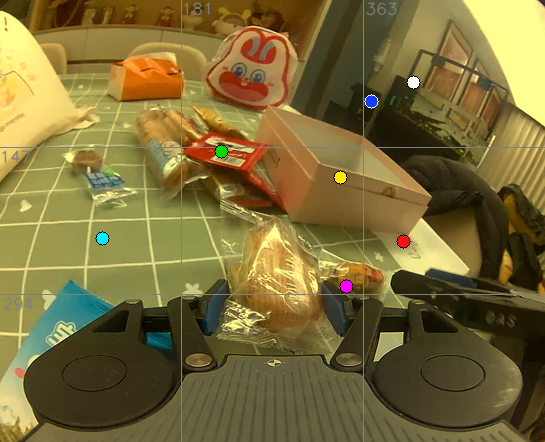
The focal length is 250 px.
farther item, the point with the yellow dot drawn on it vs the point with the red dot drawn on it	the point with the red dot drawn on it
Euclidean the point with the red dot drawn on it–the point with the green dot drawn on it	10 inches
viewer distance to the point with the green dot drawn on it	10 inches
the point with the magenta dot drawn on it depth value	7 inches
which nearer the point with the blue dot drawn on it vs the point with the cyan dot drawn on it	the point with the cyan dot drawn on it
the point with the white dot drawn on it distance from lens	76 inches
